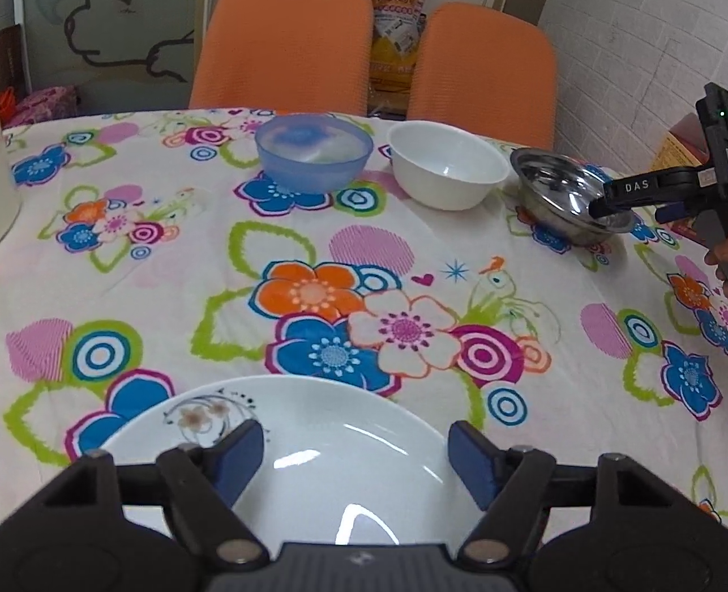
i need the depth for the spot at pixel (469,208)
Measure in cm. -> 36.5 cm.
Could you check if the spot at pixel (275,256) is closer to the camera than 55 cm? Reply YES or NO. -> YES.
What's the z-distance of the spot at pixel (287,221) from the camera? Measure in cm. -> 32.3 cm.
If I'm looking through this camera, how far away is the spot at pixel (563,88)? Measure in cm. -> 105.0 cm.
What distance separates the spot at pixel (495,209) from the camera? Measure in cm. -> 38.9 cm.
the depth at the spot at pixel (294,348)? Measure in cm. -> 24.3 cm.
